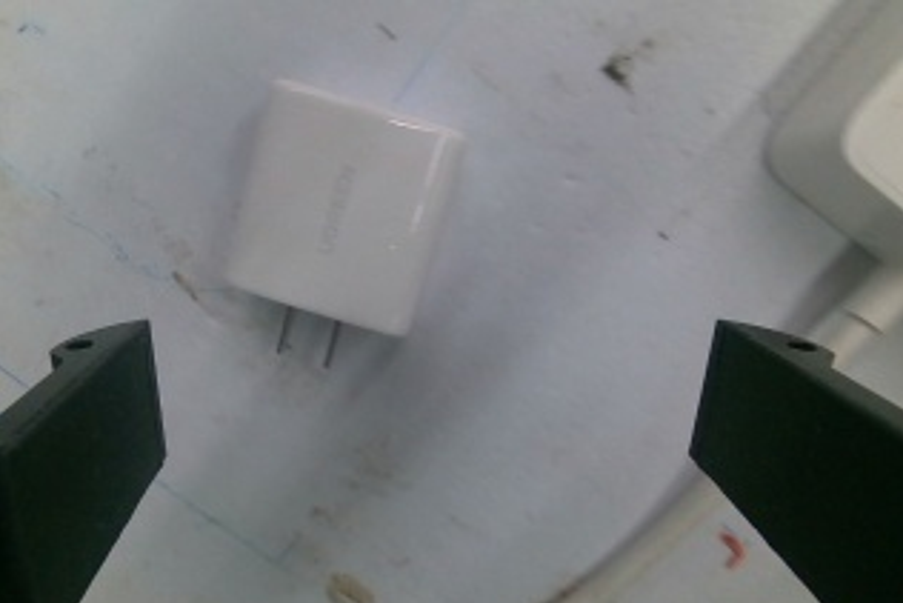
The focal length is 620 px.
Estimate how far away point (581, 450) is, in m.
0.17
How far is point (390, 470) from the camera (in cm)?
18.0
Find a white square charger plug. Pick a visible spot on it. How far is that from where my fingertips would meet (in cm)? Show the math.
Where the fingertips would meet: pixel (428, 377), depth ≈ 11.2 cm
White square charger plug: pixel (344, 224), depth ≈ 14.0 cm
Ahead = object depth - fingertip depth = 14.0 - 11.2 = 2.8 cm
Right of the fingertips ≈ -1.6 cm
Down from the fingertips ≈ -3.3 cm
Distance = √(ahead² + right² + down²) = √(2.8² + (-1.6)² + (-3.3)²) = 4.6 cm
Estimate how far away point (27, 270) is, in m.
0.18
